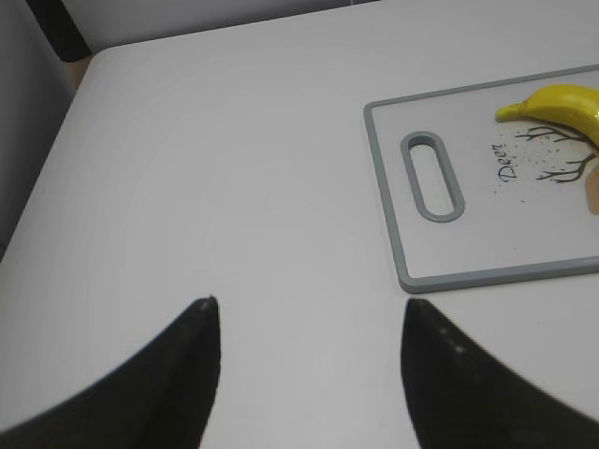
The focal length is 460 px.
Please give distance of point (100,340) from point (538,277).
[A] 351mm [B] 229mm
[A] 351mm
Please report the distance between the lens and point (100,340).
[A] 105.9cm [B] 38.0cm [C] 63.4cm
[B] 38.0cm
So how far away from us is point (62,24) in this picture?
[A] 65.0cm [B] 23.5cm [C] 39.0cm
[A] 65.0cm
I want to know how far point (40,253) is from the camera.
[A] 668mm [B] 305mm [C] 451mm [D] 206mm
[C] 451mm
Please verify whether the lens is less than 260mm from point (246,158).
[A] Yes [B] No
[B] No
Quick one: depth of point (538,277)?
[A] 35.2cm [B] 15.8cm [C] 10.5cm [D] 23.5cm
[A] 35.2cm
